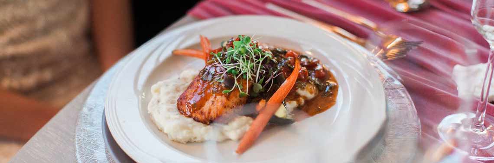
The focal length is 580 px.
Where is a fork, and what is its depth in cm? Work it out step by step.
Pixel: (379, 51)
Endpoints: (265, 5), (406, 53)
Span in pixels = √((406 - 265)² + (53 - 5)²) = 149 px
Physical span ≈ 16.2 cm
Depth = focal length · physical span / span in pixels = 580 · 16.2 / 149 = 63.1 cm
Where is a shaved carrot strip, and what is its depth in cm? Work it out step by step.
Pixel: (268, 110)
Endpoints: (239, 153), (299, 61)
Span in pixels = √((299 - 239)² + (153 - 61)²) = 110 px
Physical span ≈ 11.2 cm
Depth = focal length · physical span / span in pixels = 580 · 11.2 / 110 = 59.1 cm
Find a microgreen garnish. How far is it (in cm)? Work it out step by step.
Pixel: (246, 64)
Endpoints: (221, 43), (271, 85)
Span in pixels = √((271 - 221)² + (85 - 43)²) = 65 px
Physical span ≈ 7.0 cm
Depth = focal length · physical span / span in pixels = 580 · 7.0 / 65 = 62.5 cm
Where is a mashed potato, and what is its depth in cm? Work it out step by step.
Pixel: (184, 123)
Endpoints: (152, 96), (237, 139)
Span in pixels = √((237 - 152)² + (139 - 96)²) = 95 px
Physical span ≈ 9.7 cm
Depth = focal length · physical span / span in pixels = 580 · 9.7 / 95 = 59.2 cm
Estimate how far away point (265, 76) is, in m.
0.618
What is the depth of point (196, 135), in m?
0.575
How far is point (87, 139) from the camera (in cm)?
59.9
